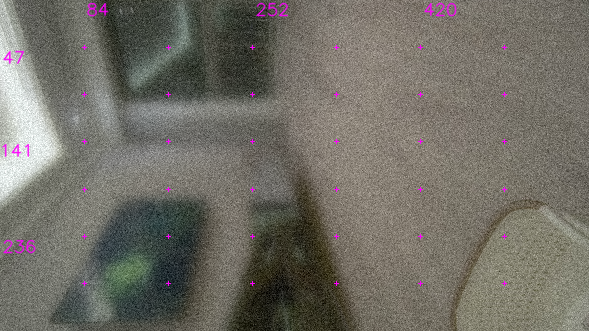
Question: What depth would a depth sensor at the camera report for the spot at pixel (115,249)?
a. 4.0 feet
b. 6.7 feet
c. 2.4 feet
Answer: b

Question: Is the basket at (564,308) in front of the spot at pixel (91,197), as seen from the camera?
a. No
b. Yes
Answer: b

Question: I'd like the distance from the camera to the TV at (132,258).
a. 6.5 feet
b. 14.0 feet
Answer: a

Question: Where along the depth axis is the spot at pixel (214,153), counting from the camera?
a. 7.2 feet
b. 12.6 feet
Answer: b

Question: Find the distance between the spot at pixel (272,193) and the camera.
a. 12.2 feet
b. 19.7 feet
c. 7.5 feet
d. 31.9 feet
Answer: c

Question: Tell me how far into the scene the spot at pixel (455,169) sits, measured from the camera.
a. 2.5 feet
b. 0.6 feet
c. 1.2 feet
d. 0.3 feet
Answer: a

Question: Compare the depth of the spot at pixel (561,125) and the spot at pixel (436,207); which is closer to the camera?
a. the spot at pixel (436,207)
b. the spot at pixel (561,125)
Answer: b

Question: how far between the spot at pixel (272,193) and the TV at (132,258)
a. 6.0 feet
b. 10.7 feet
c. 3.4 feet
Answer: c

